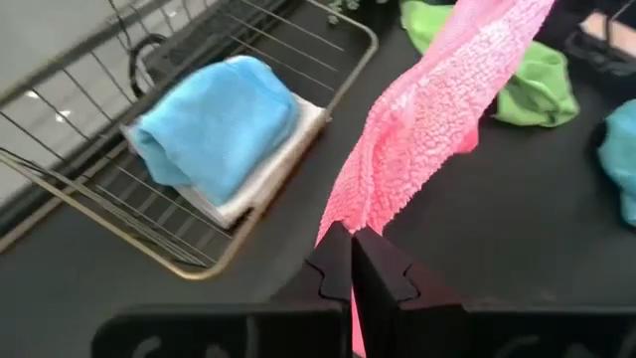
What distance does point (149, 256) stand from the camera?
0.32m

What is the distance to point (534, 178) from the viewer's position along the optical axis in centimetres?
42.1

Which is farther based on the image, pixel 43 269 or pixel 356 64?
pixel 356 64

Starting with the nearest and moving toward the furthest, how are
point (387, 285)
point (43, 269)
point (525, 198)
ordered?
1. point (387, 285)
2. point (43, 269)
3. point (525, 198)

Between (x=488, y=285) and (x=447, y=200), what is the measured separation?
0.344 ft

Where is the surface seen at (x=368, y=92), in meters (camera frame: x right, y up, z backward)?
(0.066, 0.124, -0.449)

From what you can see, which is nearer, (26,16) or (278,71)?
(278,71)

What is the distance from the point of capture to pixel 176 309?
3.5cm

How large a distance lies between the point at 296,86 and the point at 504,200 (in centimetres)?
30.7

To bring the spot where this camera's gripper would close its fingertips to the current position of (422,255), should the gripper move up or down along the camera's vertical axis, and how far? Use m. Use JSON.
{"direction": "down", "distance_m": 0.062}

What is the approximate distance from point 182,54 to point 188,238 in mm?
247

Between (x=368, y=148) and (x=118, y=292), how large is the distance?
308 mm

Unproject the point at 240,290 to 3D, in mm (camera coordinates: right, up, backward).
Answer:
(-80, -109, -321)

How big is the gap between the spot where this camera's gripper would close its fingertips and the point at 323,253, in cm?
3.2

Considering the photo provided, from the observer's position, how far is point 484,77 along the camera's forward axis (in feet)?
0.46

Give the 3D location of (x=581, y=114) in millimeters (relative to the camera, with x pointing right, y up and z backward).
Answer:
(392, 101, -478)

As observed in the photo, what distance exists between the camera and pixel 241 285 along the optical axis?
0.32 m

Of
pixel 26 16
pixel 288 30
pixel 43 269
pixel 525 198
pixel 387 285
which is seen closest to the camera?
pixel 387 285

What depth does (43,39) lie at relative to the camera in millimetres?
1284

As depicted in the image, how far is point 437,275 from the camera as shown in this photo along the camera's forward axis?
0.35 metres

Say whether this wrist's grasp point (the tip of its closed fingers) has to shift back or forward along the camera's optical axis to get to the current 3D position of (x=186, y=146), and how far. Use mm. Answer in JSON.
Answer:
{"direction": "forward", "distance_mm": 195}

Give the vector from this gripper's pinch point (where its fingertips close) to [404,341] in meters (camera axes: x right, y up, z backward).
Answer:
(0.005, -0.009, 0.053)

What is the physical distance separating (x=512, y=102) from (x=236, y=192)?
1.285 ft

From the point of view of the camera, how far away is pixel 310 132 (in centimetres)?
38.2

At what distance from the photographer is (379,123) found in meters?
0.12

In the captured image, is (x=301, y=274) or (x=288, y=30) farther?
(x=288, y=30)

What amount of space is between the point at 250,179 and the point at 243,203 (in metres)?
0.03
